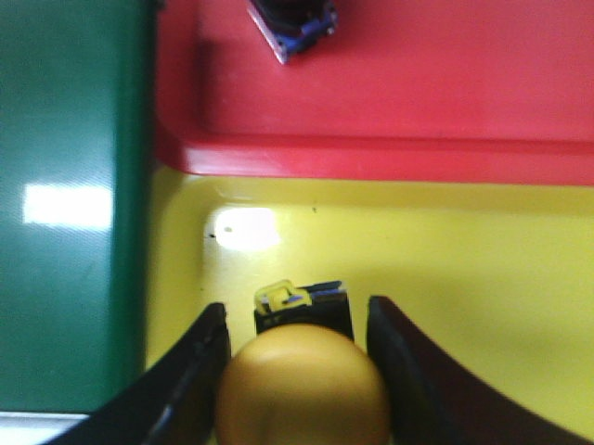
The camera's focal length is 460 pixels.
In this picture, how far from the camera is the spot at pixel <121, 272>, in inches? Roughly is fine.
approximately 6 in

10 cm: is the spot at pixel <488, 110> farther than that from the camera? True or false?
true

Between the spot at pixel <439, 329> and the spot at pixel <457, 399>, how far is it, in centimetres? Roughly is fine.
approximately 16 cm

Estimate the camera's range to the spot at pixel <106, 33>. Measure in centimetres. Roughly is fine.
approximately 16 cm

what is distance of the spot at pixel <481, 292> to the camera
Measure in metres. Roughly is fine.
approximately 0.22 m

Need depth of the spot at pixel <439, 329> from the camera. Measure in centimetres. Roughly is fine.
approximately 22 cm

